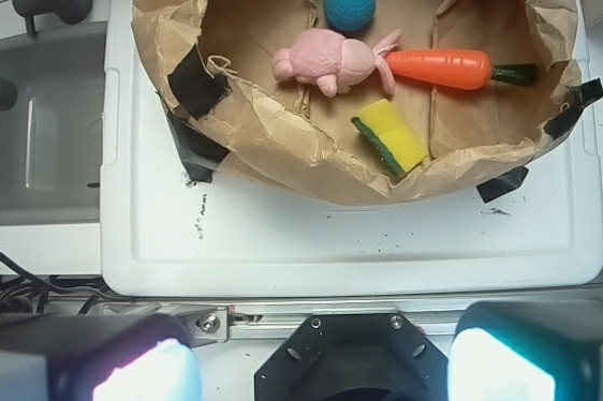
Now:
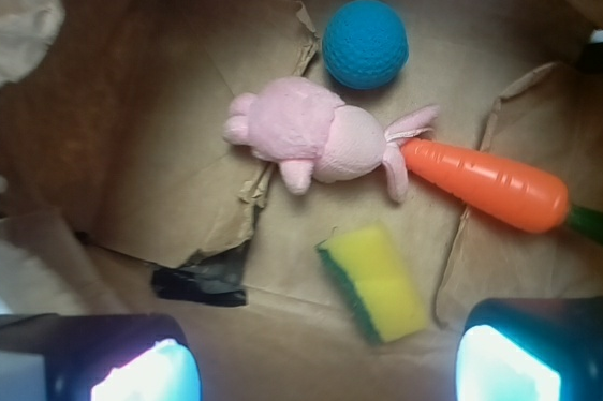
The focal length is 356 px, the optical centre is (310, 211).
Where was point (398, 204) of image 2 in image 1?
[391, 96]
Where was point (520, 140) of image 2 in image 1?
[456, 40]
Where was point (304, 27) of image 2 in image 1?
[306, 1]
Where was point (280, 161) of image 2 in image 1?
[316, 78]
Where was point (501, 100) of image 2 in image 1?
[437, 16]
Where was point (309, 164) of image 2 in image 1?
[334, 76]
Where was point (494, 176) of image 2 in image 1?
[442, 59]
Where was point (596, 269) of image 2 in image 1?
[521, 102]
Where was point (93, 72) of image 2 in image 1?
hidden
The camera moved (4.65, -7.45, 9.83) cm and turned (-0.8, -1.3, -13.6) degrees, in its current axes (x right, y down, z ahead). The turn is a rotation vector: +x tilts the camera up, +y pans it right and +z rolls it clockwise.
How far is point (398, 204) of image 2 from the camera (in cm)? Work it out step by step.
Match in image 1: (391, 96)
Lens distortion: small
Corrected for the turn = (391, 96) rotated by (0.8, 1.3, 13.6) degrees = (426, 113)
Disparity in y = 113 - 204 = -91 px
Pixels from centre = 113 - 211 = -98 px
Depth = (focal length * move down - pixels from centre * move ahead) / disparity = (356 * (-7.45) - (-98) * 9.83) / (-91) = (-2652.2 - (-963.34)) / (-91) = -1688.86 / (-91) = 18.6 cm
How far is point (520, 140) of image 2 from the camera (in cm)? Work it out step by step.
Match in image 1: (456, 40)
Lens distortion: too large to triangulate
Depth by eye ≈ 17.8 cm
